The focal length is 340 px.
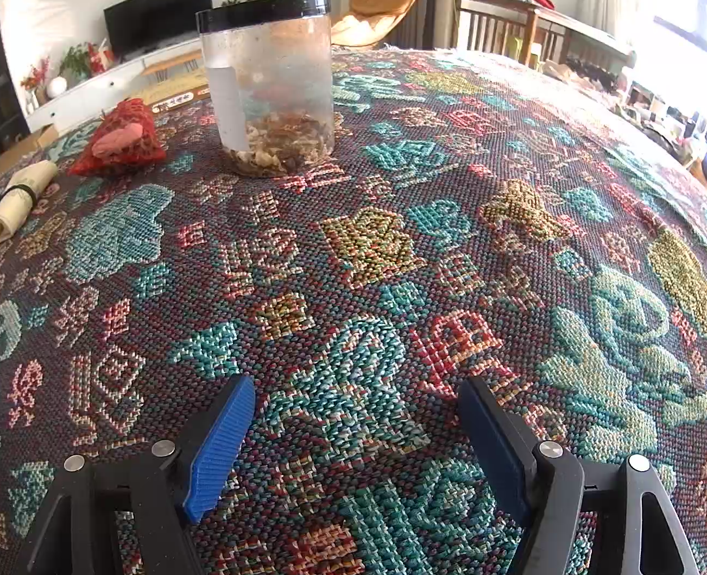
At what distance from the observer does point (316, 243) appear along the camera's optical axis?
0.555ft

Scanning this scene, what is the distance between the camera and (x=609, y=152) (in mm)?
267

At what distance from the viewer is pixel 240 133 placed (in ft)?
0.622

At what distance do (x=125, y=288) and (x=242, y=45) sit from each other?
0.487 feet

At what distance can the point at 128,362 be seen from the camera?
12.5 centimetres

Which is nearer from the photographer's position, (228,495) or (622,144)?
(228,495)

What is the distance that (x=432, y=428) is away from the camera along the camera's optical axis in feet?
0.361

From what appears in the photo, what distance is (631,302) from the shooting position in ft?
0.460

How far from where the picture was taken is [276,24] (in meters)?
0.138

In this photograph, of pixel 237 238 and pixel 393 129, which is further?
pixel 393 129

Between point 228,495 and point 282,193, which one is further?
point 282,193

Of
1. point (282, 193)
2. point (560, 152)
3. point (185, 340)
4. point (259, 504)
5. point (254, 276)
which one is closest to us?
point (259, 504)

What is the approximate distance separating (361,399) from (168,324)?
0.094 metres

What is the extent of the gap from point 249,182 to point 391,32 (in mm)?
2554

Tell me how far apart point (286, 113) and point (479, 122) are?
192mm

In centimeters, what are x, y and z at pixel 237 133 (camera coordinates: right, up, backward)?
(-7.4, 9.9, -19.1)

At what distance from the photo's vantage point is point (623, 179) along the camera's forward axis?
0.235 m

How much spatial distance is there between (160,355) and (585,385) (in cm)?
18.4

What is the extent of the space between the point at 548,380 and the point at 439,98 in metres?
0.314

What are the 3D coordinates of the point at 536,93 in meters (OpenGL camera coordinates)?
(0.267, 0.283, -0.376)

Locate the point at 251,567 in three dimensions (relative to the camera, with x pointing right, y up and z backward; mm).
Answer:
(-33, -92, -78)

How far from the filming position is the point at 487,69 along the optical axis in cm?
44.0

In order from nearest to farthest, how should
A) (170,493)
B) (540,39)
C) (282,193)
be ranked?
(170,493) < (282,193) < (540,39)
